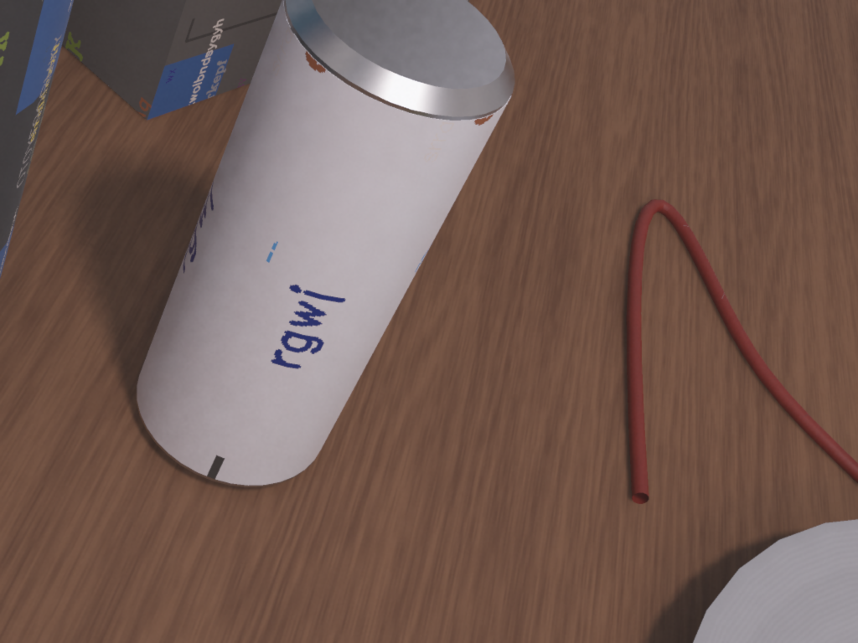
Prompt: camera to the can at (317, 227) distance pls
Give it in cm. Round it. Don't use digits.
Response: twenty-nine centimetres

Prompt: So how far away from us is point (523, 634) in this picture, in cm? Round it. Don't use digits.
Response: thirty-six centimetres

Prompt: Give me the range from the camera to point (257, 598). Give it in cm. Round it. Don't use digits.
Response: thirty-four centimetres

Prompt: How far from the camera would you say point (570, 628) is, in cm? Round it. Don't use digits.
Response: thirty-seven centimetres

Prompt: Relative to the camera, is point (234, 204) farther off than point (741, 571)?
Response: no

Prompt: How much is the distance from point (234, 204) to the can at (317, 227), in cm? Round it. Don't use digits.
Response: two centimetres

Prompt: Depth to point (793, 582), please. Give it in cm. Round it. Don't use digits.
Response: thirty-nine centimetres

